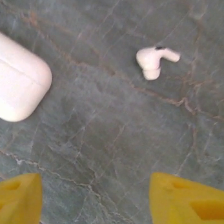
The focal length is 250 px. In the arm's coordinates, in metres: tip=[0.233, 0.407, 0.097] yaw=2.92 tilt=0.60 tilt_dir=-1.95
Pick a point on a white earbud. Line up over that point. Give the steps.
White earbud: at (154, 60)
Going straight down, the gripper lands at: (83, 157)
Offset right in the image ≈ 0.046 m
Offset up in the image ≈ 0.065 m
Image right, in the arm's axes = (cos(yaw), sin(yaw)) = (cos(2.92), sin(2.92)) = (-0.976, 0.220)
Image up, in the arm's axes = (-sin(yaw), cos(yaw)) = (-0.220, -0.976)
Move = offset right × image right + offset up × image up = 0.046 × (-0.976, 0.220) + 0.065 × (-0.220, -0.976) = (-0.059, -0.053) m
Goal = tip + move = (0.233, 0.407) + (-0.059, -0.053) = (0.174, 0.354) m
Length of the move = √((-0.059)² + (-0.053)²) = 0.079 m
Lined up before moving (within 0.02 m)? 0.079 ≥ 0.02, so no
